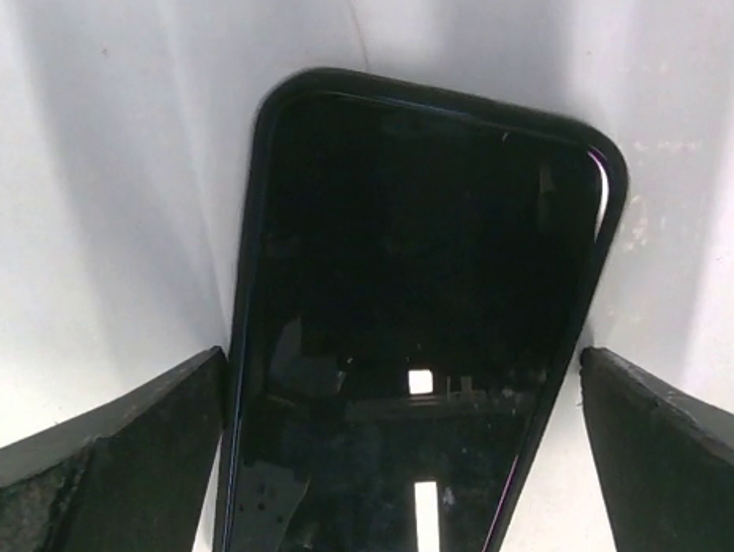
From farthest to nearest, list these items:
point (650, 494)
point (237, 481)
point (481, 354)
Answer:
point (237, 481)
point (481, 354)
point (650, 494)

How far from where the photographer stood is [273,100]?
12.5 cm

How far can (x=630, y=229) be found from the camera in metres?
0.132

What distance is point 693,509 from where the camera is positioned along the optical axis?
85mm

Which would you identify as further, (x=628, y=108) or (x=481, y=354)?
(x=481, y=354)

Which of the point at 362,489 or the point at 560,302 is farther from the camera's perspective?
the point at 362,489

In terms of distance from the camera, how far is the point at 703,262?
13.4 centimetres

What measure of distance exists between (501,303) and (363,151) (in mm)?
46

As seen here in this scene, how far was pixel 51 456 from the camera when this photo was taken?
0.087 meters

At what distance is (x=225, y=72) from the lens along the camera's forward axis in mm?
125

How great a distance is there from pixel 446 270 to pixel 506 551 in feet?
0.302

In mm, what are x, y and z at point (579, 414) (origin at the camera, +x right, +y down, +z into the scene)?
(54, 35, 153)

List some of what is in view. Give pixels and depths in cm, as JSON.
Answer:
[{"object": "phone", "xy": [408, 284], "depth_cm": 13.9}]

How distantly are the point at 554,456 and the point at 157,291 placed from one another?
108 millimetres

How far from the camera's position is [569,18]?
0.381ft

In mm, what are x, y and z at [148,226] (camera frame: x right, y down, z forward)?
(-48, -11, 140)

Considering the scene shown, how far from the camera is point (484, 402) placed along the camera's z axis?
149 mm

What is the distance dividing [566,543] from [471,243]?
0.098 metres
